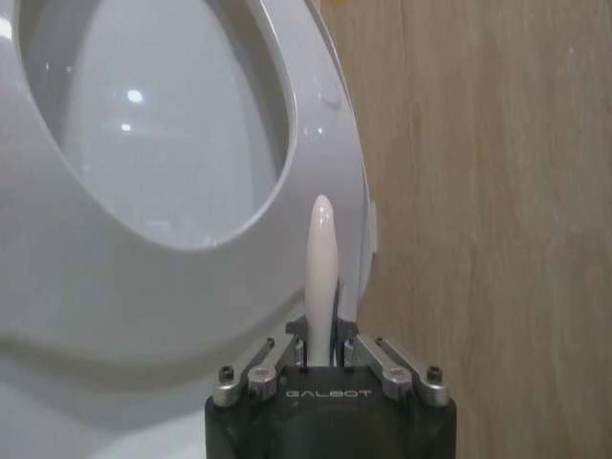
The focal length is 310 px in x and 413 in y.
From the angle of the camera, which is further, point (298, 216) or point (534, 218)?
point (534, 218)

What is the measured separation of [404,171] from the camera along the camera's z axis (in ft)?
2.33

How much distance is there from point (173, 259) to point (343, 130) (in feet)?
0.66

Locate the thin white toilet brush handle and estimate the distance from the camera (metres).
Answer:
[321,278], 0.181 metres

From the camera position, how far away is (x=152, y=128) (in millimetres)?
302

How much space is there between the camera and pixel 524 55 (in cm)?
51.8

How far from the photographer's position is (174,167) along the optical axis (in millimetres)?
307

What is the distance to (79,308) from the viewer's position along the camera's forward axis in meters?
0.19

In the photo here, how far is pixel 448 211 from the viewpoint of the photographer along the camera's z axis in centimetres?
62.7

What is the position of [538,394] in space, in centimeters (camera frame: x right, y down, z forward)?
(37.8, 19.7, 50.5)

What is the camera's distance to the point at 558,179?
1.583 ft

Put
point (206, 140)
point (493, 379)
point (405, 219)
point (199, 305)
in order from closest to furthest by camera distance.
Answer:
point (199, 305)
point (206, 140)
point (493, 379)
point (405, 219)

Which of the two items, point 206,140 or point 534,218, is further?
point 534,218

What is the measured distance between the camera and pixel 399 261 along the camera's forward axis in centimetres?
72.2

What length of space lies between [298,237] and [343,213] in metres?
0.05

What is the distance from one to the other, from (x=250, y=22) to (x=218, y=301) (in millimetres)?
249

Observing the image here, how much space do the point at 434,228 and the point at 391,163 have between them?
0.519 ft

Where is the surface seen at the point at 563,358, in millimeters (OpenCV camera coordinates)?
(398, 145, 480)
